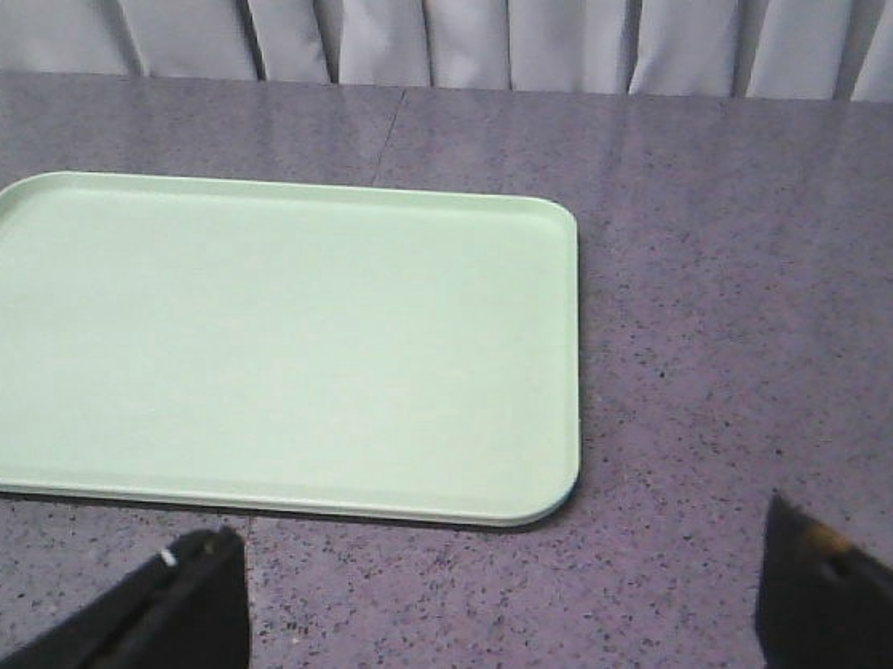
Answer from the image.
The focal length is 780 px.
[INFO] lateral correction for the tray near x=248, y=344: Left
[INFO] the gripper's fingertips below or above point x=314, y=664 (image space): Above
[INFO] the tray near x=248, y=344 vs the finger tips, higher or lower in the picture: Higher
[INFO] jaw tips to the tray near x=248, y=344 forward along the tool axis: 29.8 cm
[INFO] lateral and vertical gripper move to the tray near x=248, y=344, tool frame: Left: 13.0 cm and down: 6.6 cm
